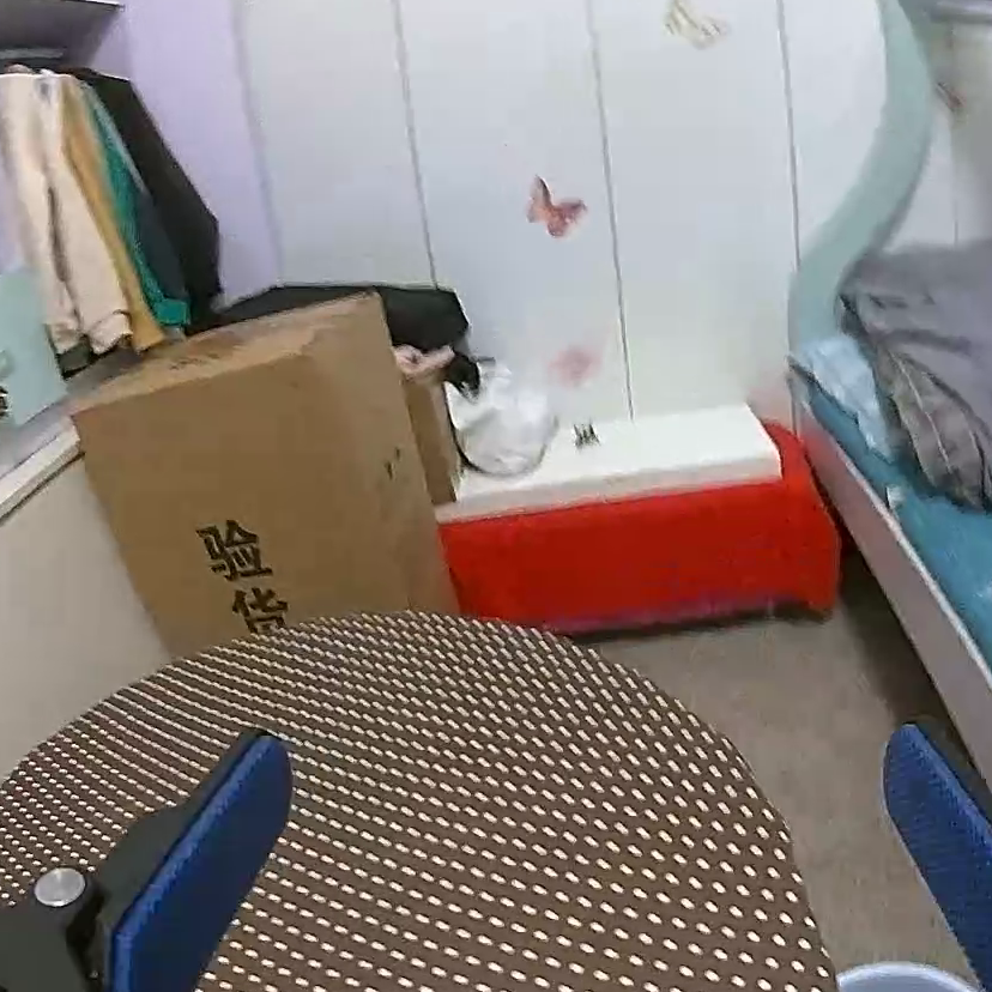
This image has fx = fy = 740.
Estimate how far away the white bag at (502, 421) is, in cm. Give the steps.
True size: about 19.5 cm
Opposite edges: (480, 388), (534, 469)
Apparent size = sqrt((534 - 480)^2 + (469 - 388)^2) = 97 px
Depth = focal length * true size / apparent size = 740 * 19.5 / 97 = 148.8 cm
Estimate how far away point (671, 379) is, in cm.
163.9
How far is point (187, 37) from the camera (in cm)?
114.8
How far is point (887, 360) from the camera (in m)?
1.23
